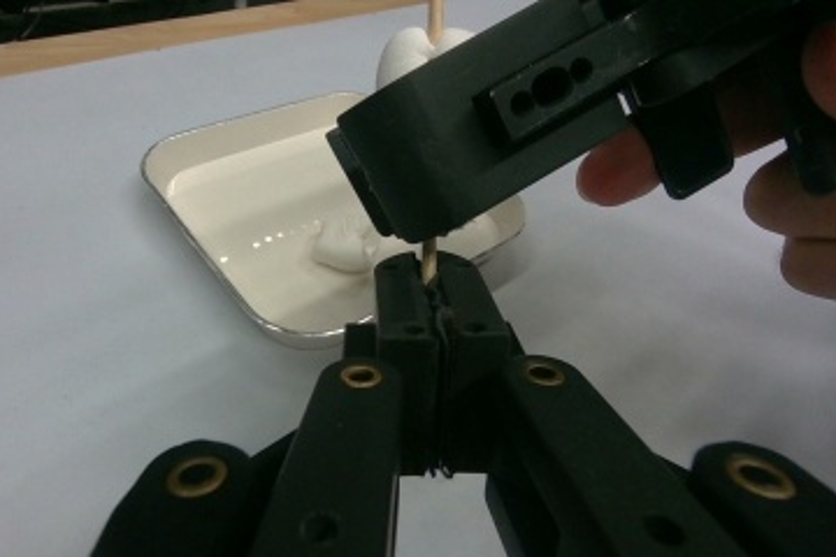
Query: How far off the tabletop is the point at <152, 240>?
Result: 0.0cm.
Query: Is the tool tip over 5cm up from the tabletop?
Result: Yes.
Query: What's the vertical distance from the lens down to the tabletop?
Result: 17.0cm.
